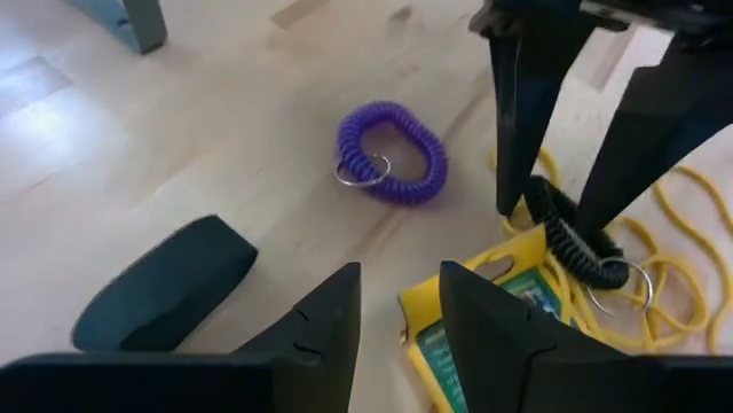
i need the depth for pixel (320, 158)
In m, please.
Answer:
0.166 meters.
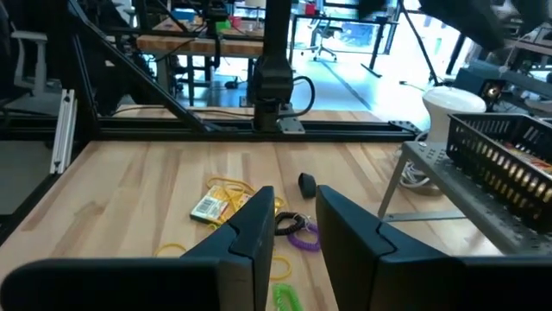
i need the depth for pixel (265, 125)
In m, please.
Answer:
0.603 meters.
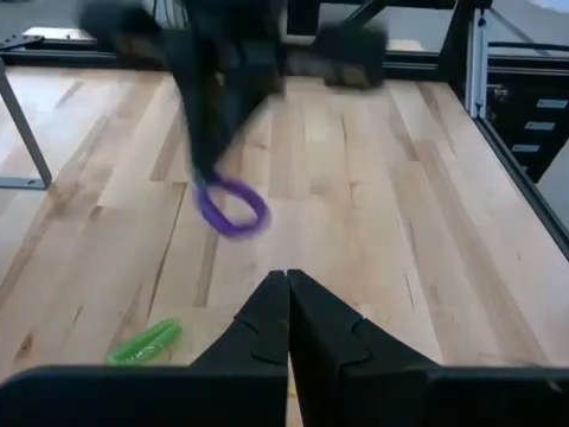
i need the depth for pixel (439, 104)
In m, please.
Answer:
0.580 meters.
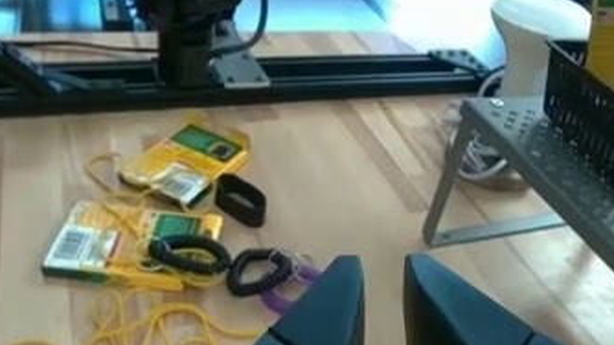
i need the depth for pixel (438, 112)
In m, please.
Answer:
0.690 meters.
